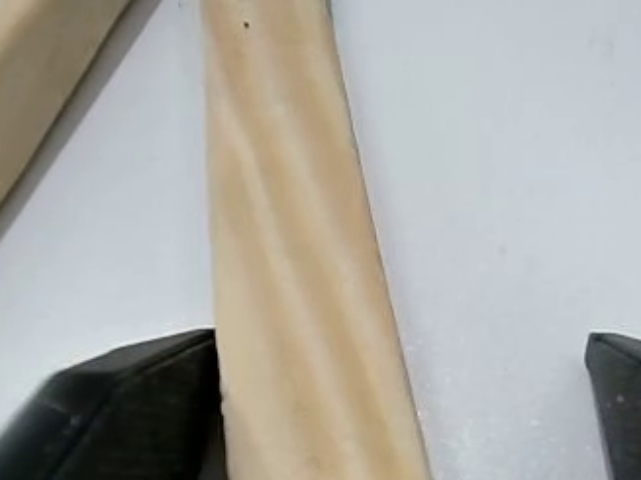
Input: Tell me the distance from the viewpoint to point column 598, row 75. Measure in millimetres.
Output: Maybe 125 millimetres.
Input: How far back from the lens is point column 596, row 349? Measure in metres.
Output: Close to 0.087 metres.
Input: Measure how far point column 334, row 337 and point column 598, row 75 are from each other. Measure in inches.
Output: Roughly 3.3 inches in a straight line.
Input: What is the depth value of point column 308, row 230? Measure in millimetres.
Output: 100 millimetres from the camera.
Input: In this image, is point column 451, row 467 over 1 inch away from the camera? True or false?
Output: true
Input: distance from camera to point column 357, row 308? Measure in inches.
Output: The depth is 3.6 inches.
